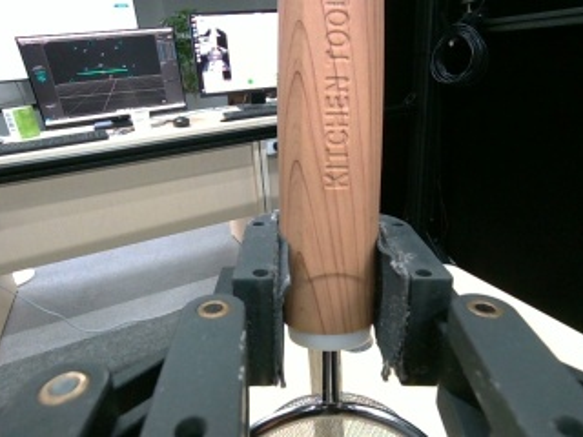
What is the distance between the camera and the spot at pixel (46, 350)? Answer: 1.55 m
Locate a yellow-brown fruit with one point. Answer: Not in this picture
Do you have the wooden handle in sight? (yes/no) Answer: Yes
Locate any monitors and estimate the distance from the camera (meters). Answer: (102, 70), 1.69 m
